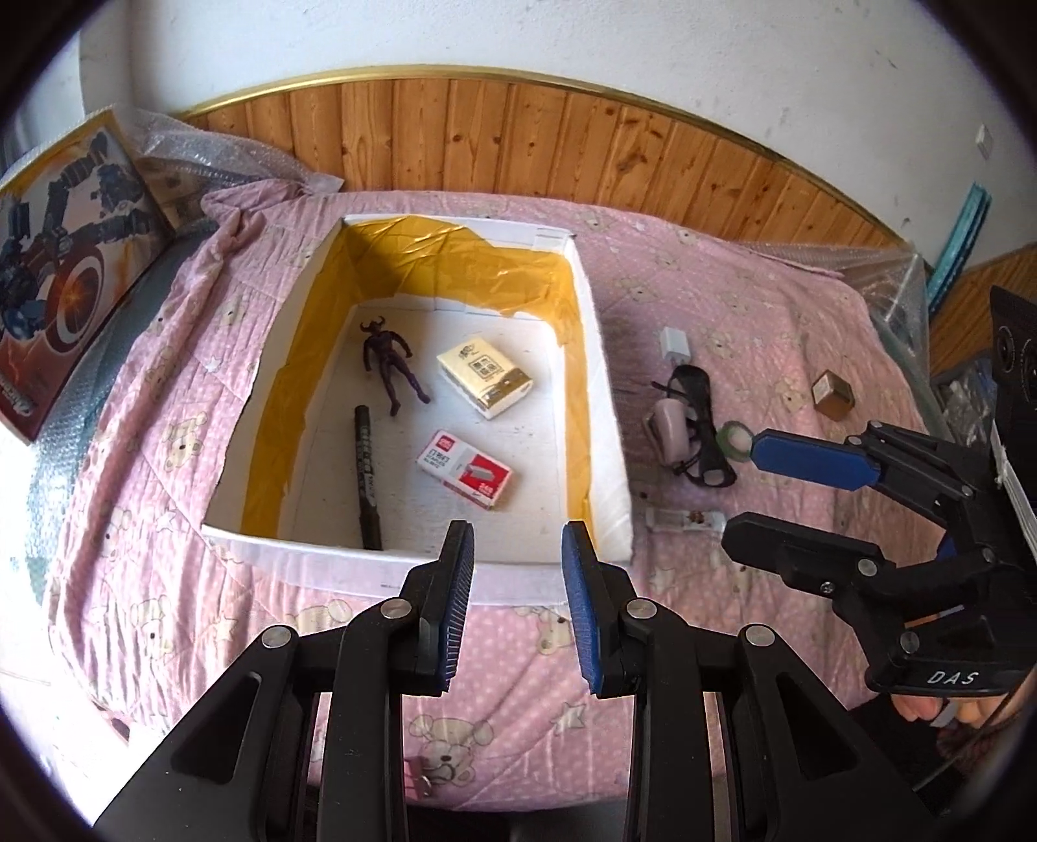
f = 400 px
Q1. Drawing a vertical line through the brown cube near column 833, row 396, how many of the red-and-white packet near column 452, row 460 and the brown cube near column 833, row 396 lie strictly to its right in the picture: one or none?
A. none B. one
A1. A

Q2. Sorting the brown cube near column 833, row 396 and the red-and-white packet near column 452, row 460 by pixel x in ascending order, which comes first, the red-and-white packet near column 452, row 460 or the brown cube near column 833, row 396?
A. the brown cube B. the red-and-white packet
A2. B

